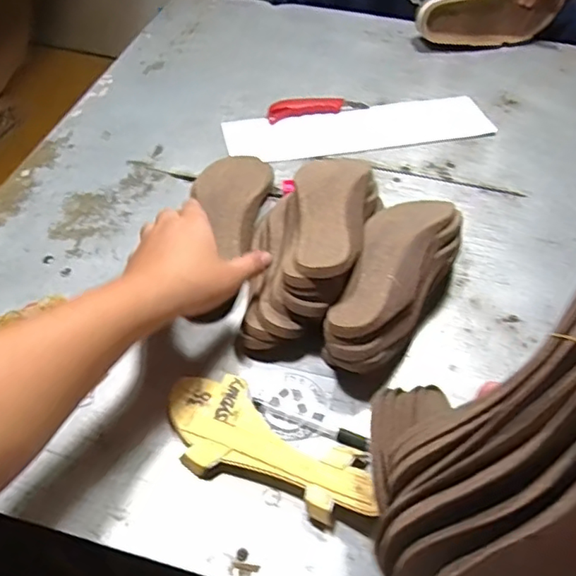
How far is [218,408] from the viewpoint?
52.5cm

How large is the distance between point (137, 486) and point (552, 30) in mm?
1074

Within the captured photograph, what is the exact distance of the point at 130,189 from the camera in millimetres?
743

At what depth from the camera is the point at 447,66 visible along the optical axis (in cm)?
97.6

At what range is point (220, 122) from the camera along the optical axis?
842 mm

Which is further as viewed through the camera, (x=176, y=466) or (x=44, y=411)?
(x=176, y=466)

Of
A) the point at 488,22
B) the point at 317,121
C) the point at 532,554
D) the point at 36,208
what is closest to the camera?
the point at 532,554

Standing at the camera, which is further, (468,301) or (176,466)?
(468,301)

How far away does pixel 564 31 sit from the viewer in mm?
1054

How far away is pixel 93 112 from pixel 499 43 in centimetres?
71.6

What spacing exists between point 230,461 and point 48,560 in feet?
1.76

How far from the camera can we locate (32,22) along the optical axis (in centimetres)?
171.1

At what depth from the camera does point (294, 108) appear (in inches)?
33.80

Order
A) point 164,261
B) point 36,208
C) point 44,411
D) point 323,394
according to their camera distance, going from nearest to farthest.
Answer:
point 44,411, point 164,261, point 323,394, point 36,208

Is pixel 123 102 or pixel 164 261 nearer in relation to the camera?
pixel 164 261

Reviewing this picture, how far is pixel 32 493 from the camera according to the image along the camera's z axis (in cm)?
47.9

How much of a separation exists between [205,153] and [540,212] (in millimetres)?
460

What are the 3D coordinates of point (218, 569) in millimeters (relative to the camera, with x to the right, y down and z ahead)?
(-56, 226, 452)

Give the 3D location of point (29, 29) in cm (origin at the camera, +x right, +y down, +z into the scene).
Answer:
(-78.5, -78.5, 170.6)

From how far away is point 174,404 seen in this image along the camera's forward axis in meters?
0.53

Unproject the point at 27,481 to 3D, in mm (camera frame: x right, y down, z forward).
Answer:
(-223, 165, 481)

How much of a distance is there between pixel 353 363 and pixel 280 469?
11.7 cm

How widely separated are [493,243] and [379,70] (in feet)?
1.34
